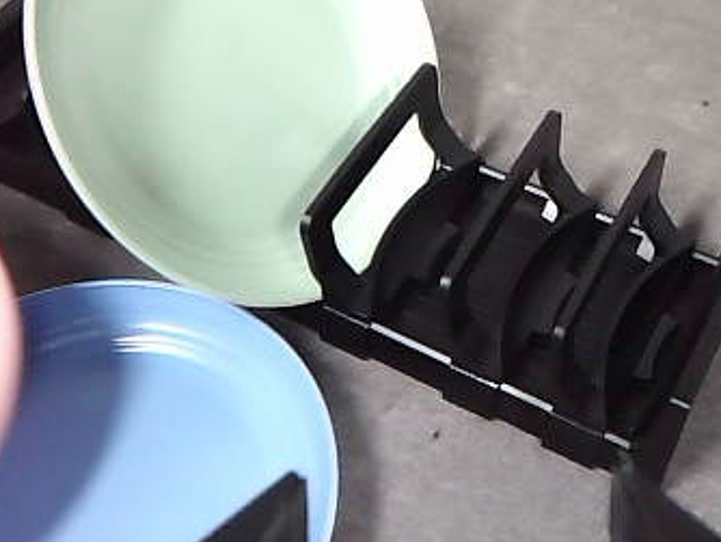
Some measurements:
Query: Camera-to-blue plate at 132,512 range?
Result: ~39.4 cm
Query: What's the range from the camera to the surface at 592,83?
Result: ~52.0 cm
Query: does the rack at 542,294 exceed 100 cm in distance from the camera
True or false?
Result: false
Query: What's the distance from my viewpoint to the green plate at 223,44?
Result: ~43.3 cm
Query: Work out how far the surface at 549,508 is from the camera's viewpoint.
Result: ~38.6 cm
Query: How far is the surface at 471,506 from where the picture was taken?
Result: ~39.0 cm
